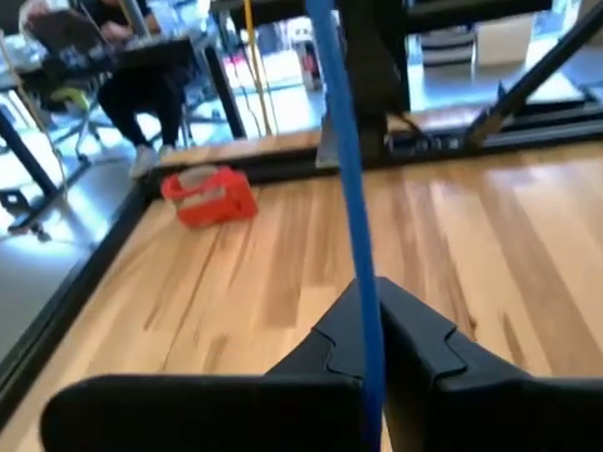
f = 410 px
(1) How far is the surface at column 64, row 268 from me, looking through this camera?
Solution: Around 2.08 m
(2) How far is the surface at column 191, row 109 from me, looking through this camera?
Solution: Around 2.87 m
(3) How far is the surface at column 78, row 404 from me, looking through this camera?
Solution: Around 0.04 m
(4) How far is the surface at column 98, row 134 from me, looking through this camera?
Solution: Around 3.23 m
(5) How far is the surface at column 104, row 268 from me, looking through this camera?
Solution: Around 0.56 m
